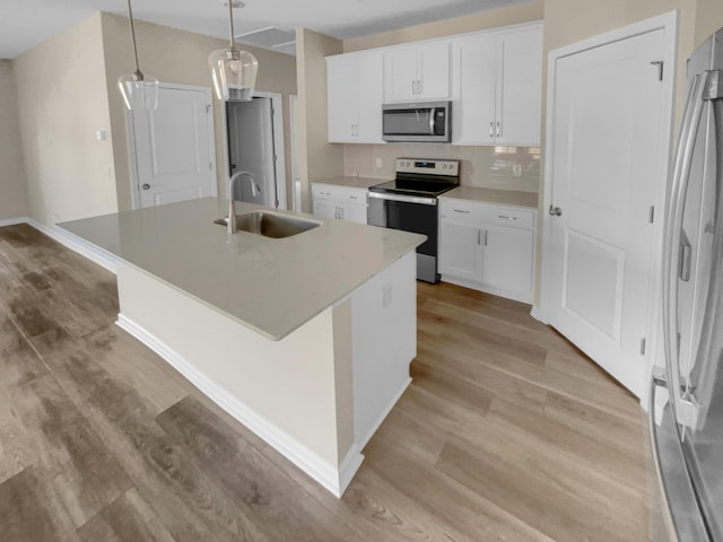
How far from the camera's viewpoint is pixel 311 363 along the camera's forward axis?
1900 mm

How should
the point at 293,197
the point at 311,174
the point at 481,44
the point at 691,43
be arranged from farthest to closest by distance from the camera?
1. the point at 293,197
2. the point at 311,174
3. the point at 481,44
4. the point at 691,43

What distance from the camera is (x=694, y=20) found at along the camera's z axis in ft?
6.53

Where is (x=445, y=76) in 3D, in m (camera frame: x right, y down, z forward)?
(0.76, -1.76, 4.14)

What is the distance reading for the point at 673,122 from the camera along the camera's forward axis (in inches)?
83.6

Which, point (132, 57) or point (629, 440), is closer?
point (629, 440)

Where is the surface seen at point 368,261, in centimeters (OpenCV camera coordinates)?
(3, -4, 208)

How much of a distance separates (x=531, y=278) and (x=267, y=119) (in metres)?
4.06

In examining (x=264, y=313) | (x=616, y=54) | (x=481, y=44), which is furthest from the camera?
(x=481, y=44)

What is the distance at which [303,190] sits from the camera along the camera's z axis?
17.0 ft

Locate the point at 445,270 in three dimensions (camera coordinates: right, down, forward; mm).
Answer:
(790, -5, 4312)

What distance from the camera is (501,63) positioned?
3801 mm

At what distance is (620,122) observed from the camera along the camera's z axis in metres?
2.51

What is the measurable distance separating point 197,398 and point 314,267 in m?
1.21

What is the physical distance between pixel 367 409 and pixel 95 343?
2.21 m

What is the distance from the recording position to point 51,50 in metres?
5.34

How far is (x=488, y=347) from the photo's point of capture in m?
3.16

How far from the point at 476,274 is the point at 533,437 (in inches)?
79.8

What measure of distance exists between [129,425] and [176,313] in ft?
2.30

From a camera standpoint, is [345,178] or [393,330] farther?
[345,178]

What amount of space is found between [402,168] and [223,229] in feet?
8.83

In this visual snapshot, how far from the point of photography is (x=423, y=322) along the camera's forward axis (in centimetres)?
354

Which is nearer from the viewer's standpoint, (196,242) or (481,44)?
(196,242)
